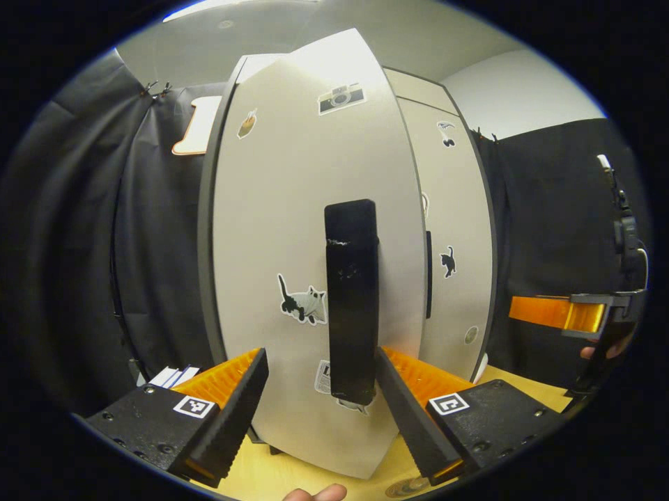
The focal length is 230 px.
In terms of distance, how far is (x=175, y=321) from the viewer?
51.3cm

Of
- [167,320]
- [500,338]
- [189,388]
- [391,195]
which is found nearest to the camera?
[189,388]

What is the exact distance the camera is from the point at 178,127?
19.46 inches

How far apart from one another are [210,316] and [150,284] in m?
0.443

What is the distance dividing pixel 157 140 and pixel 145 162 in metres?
0.106

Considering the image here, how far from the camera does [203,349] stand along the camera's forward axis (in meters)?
0.543

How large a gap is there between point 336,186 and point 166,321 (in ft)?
2.205

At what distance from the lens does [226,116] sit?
25.4 centimetres

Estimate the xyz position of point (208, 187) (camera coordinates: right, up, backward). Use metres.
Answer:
(-0.163, 0.094, -0.245)

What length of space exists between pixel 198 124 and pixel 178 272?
0.546 m

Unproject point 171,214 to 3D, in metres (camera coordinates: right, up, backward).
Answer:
(-0.475, 0.123, -0.517)

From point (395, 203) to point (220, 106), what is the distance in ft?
1.128

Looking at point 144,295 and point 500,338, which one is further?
point 500,338

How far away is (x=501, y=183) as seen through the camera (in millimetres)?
716

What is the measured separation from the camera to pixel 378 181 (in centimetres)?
14.7

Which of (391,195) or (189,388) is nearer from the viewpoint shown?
(189,388)

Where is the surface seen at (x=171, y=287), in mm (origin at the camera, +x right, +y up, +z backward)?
(-472, -123, -515)

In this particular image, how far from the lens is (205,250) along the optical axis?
24.3 centimetres

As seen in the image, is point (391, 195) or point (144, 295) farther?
point (144, 295)

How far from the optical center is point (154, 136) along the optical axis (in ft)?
1.520

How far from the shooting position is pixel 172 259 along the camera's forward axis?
520 mm

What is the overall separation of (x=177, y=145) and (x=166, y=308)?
1.888 ft

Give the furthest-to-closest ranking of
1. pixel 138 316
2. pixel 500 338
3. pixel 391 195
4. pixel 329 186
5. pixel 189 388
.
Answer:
pixel 500 338, pixel 138 316, pixel 329 186, pixel 391 195, pixel 189 388
